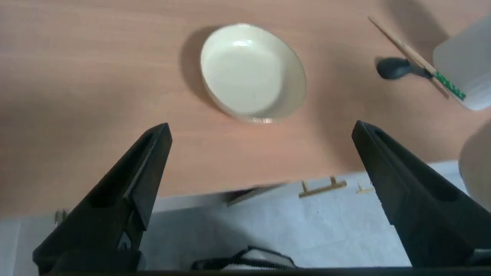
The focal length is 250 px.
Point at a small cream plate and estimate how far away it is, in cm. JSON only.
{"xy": [253, 72], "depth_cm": 33.6}
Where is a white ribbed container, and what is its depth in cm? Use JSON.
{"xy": [462, 54], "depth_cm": 45.5}
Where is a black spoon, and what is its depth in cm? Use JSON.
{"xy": [394, 67], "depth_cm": 41.8}
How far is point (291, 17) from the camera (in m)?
0.40
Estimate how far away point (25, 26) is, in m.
0.26
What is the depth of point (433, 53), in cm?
50.7
